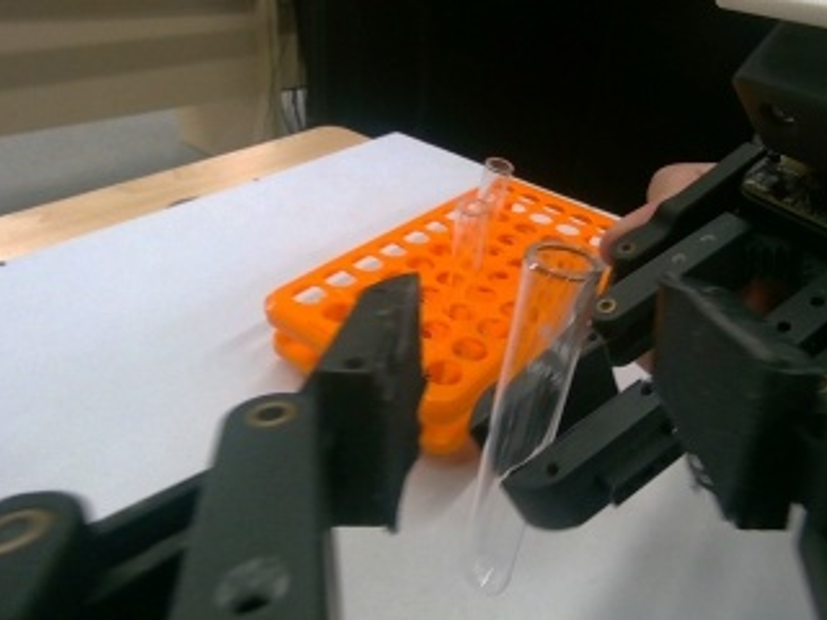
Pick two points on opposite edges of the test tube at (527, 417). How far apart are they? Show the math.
Real size ≈ 1.5 cm
Edges: (491, 410), (556, 424)
Apparent size = √((556 - 491)² + (424 - 410)²) = 66 px
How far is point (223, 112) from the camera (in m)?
1.86
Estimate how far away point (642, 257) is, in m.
0.16
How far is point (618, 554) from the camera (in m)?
0.25
